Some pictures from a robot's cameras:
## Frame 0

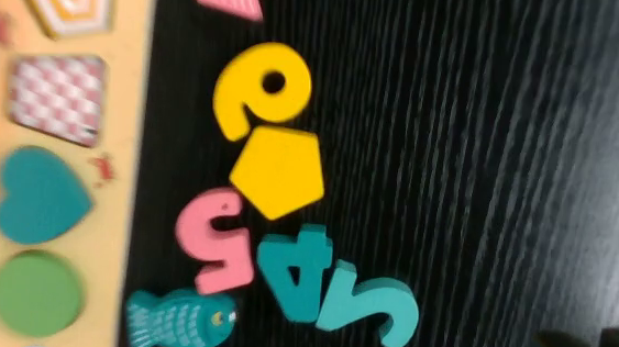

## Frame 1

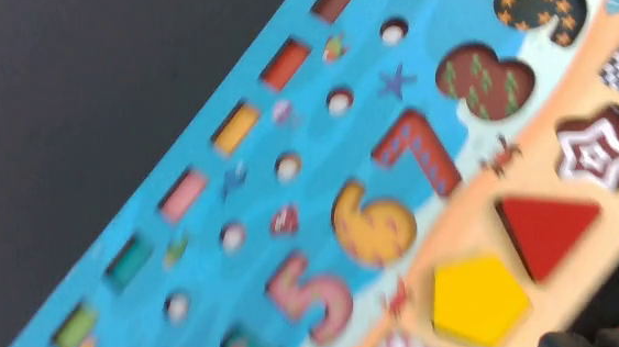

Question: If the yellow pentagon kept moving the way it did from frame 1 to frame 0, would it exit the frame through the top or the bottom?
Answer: The top.

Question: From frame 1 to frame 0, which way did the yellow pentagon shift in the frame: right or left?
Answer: Left.

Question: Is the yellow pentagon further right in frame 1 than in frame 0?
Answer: Yes.

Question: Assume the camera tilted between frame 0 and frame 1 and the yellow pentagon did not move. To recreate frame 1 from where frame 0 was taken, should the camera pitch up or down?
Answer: Up.

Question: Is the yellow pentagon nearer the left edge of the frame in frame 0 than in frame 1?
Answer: Yes.

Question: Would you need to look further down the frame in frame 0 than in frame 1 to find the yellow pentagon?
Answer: No.

